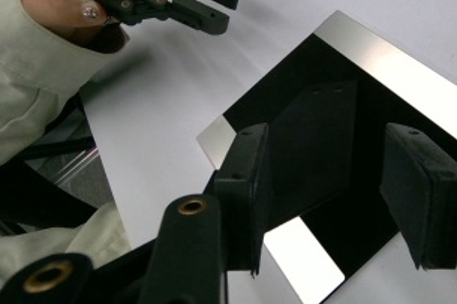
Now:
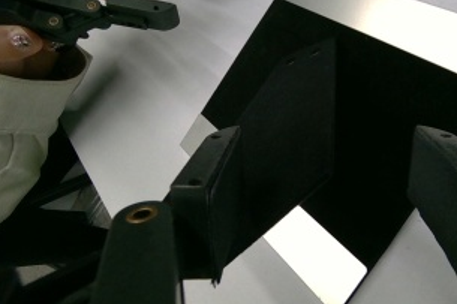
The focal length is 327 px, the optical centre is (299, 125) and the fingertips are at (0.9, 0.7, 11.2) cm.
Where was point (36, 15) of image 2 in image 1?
out of view
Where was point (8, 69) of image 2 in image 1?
[61, 32]
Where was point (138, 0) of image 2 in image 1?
[199, 5]
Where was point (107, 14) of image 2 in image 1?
[169, 9]
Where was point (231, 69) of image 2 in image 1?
[259, 83]
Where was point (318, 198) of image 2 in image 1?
[322, 210]
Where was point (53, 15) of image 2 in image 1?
out of view
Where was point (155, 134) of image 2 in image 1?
[172, 121]
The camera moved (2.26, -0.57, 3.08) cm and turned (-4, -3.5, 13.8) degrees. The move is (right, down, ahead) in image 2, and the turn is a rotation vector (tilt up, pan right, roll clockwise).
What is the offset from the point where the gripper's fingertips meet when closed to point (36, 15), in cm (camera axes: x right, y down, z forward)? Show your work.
Match in image 1: out of view, so can't triangulate
Depth by eye ≈ 20.3 cm
Right of the camera ≈ -16.5 cm
Down from the camera ≈ -6.9 cm
From the fingertips = (right, down, depth) − fingertips = (-16.5, -6.9, 20.3) − (0.9, 0.7, 11.2) = (-17.4, -7.6, 9.1) cm
Would closing now pinch that exact spot? no
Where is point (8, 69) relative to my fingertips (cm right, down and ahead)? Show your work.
Match in image 1: (61, 32)
Lens distortion: small
Corrected for the turn = (61, 32) rotated by (4, 3.5, -13.8) degrees = (69, 68)
Disparity in x = 69 − 8 = 61 px
Pixels from centre = 69 − 299 = -230 px
Depth = (focal length × move right − pixels from centre × move ahead) / disparity = (327 × 2.26 − (-230) × 3.08) / 61 = (739.02 − (-708.4)) / 61 = 1447.42 / 61 = 23.7 cm
Right of the camera ≈ -21.3 cm
Down from the camera ≈ -4.1 cm
From the fingertips = (right, down, depth) − fingertips = (-21.3, -4.1, 23.7) − (0.9, 0.7, 11.2) = (-22.2, -4.8, 12.5) cm
Would closing now pinch that exact spot? no
